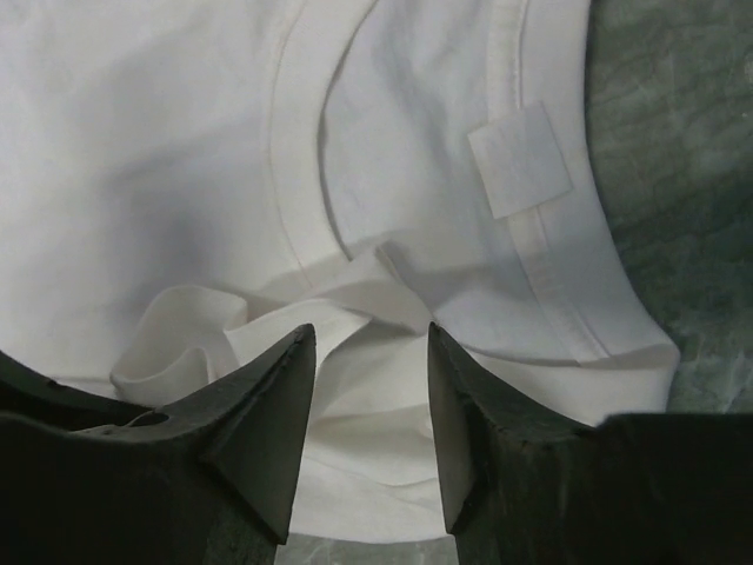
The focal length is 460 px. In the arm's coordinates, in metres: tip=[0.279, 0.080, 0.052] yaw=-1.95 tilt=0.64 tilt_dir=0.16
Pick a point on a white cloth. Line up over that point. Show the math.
White cloth: at (231, 173)
Going straight down, the gripper lands at: (401, 304)
Error right in the image ≈ -0.078 m
Error up in the image ≈ 0.045 m
Image right, in the arm's axes = (cos(yaw), sin(yaw)) = (cos(-1.95), sin(-1.95)) = (-0.370, -0.929)
Image up, in the arm's axes = (-sin(yaw), cos(yaw)) = (0.929, -0.370)
Move = error right * image right + error up * image up = -0.078 * (-0.370, -0.929) + 0.045 * (0.929, -0.370) = (0.071, 0.056) m
New position = tip + move = (0.279, 0.080) + (0.071, 0.056) = (0.350, 0.136) m
Distance to move = sqrt(0.071^2 + 0.056^2) = 0.090 m
Lined up to begin with (within 0.02 m)? 0.090 >= 0.02, so no
